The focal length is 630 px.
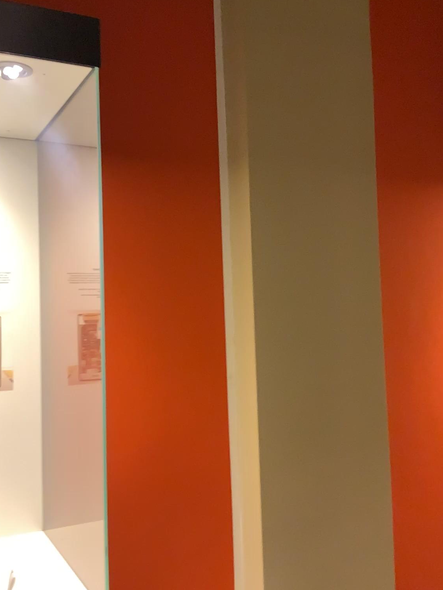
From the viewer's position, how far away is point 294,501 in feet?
6.61

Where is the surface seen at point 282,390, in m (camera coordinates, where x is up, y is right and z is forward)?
(-0.30, 0.19, 2.02)

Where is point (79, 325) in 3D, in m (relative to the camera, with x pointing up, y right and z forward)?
(-0.06, -0.28, 1.26)

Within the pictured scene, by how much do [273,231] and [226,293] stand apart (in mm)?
250

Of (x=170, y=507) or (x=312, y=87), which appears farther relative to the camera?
(x=312, y=87)

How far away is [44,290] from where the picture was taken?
1199 mm

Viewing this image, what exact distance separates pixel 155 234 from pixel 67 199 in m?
0.72

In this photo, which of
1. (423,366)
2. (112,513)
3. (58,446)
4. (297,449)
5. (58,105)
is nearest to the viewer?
(58,446)

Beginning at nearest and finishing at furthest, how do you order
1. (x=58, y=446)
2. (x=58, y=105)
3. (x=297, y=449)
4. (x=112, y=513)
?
(x=58, y=446) < (x=58, y=105) < (x=112, y=513) < (x=297, y=449)

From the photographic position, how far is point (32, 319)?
1.19 meters

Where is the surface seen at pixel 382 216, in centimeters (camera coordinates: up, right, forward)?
(30, 62, 242)

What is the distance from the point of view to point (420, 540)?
2.40 meters

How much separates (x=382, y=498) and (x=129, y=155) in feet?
4.77

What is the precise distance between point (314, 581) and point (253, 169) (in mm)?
1332

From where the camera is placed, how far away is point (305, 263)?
2078 mm

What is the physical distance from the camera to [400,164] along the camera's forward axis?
2.47 m

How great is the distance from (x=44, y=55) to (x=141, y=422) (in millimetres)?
1109

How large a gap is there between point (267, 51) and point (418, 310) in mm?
1142

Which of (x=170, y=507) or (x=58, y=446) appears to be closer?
(x=58, y=446)

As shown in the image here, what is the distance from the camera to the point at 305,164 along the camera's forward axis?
6.88 feet

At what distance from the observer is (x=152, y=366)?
6.35 ft

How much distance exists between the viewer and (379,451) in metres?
2.25

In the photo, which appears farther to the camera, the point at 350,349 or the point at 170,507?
the point at 350,349
